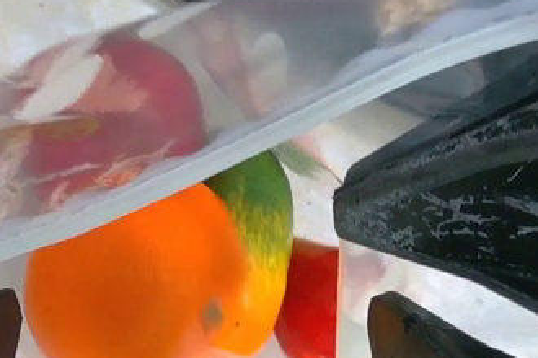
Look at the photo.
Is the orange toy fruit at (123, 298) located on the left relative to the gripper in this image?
Yes
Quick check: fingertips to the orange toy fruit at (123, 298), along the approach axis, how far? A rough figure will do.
Roughly 3 centimeters.
